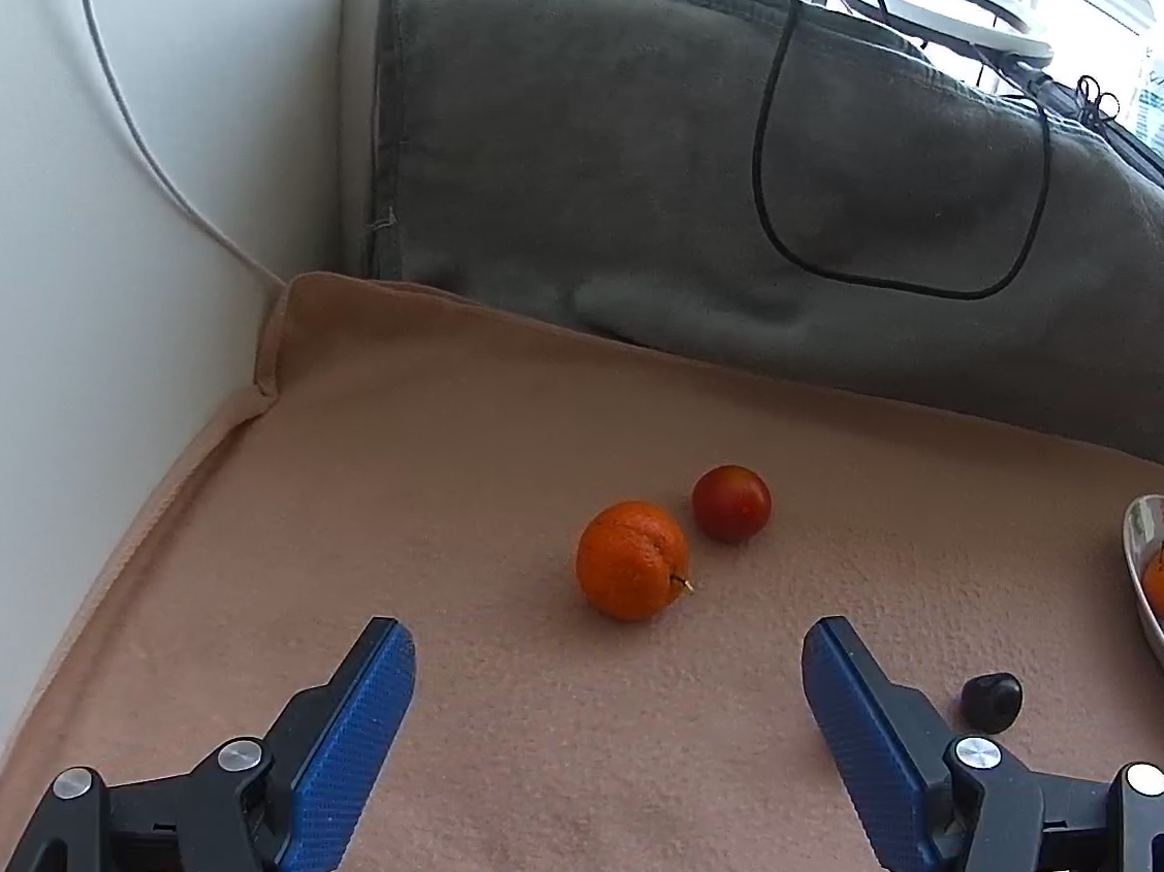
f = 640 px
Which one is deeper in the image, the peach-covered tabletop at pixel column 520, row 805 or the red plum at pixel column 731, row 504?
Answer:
I think the red plum.
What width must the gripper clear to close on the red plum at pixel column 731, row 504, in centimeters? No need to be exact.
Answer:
Just about 3 cm.
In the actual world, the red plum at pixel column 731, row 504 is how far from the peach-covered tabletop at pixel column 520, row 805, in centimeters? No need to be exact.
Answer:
Roughly 14 cm.
